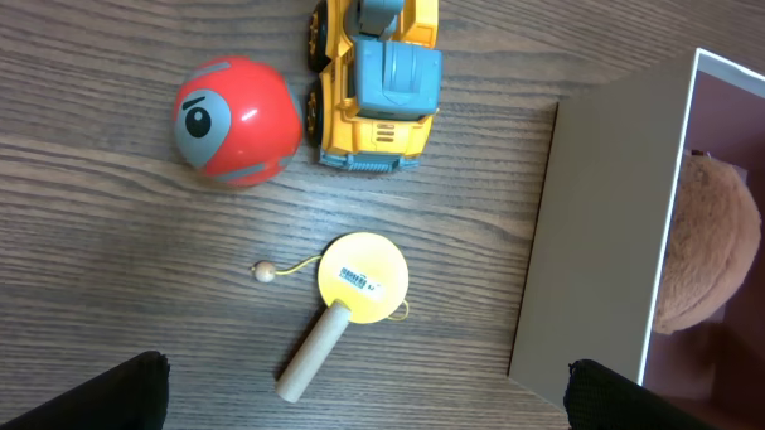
### Which arrow key, left or right, moves a cursor on this image from the ball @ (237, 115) toward the brown plush?
Right

### Sliding a ruler held flat across the picture from its bottom edge upward, which of the brown plush or the ball does the ruler reach first?
The brown plush

### Does moving the brown plush rightward, as the camera sees it, eat into the gap between it and the ball?
No

### When handing tools across in bottom-to-top image order, which of the ball or the brown plush passes over last?
The ball

